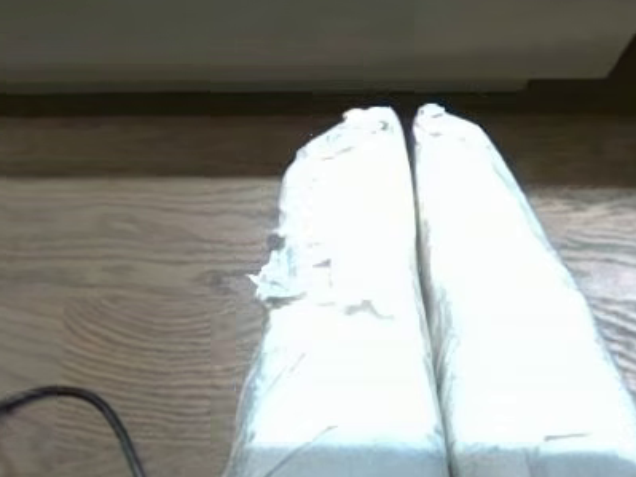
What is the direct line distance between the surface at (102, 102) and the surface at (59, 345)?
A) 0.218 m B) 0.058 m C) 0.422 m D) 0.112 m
A)

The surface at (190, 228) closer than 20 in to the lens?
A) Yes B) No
B)

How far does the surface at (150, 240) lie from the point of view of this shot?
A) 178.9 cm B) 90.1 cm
B)

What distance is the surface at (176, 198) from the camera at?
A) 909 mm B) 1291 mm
A)

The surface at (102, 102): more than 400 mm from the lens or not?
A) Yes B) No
A)

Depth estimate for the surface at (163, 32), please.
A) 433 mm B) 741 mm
B)

